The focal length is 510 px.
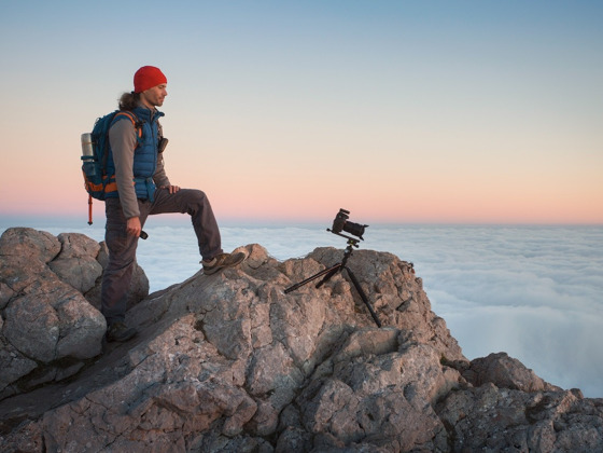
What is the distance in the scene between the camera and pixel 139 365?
651 cm

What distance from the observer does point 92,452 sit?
19.3 ft

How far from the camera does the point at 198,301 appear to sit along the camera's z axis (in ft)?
25.5

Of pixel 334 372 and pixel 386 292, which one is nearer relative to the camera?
pixel 334 372

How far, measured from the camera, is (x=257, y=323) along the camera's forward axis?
7.36 m

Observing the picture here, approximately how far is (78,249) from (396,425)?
7.08 m

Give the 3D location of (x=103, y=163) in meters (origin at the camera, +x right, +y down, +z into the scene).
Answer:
(-3.07, -0.98, 8.00)

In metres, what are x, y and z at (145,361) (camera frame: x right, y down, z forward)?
(-1.98, 1.73, 6.55)

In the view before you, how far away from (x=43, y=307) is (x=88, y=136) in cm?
270

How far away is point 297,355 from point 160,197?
137 inches

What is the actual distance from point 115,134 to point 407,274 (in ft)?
18.7

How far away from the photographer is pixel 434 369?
7.04 m

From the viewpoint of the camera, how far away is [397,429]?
6305 mm

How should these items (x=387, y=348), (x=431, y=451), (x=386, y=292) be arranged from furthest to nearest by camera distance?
(x=386, y=292)
(x=387, y=348)
(x=431, y=451)

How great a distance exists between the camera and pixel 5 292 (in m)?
7.95

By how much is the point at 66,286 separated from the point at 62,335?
900 millimetres

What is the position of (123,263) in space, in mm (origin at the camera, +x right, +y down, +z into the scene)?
(-2873, 601, 8289)

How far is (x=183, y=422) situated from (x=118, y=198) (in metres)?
3.65

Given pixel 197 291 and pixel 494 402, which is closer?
pixel 494 402

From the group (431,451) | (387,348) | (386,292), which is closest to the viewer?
(431,451)

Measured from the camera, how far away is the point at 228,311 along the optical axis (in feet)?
24.5

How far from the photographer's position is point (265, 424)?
641 centimetres
